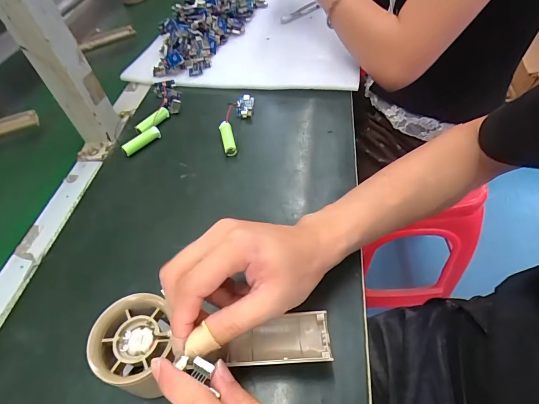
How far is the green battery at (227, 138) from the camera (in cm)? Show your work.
Endpoints: (223, 120), (231, 156)
Real size ≈ 4.5 cm
Size in the image = √((231 - 223)² + (156 - 120)²) = 37 px
Focal length ≈ 330 px
Depth = focal length × real size / size in the image = 330 × 4.5 / 37 = 40.1 cm
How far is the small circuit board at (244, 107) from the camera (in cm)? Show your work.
Endpoints: (245, 93), (245, 118)
Real size ≈ 3.4 cm
Size in the image = 118 - 93 = 25 px
Depth = focal length × real size / size in the image = 330 × 3.4 / 25 = 44.9 cm
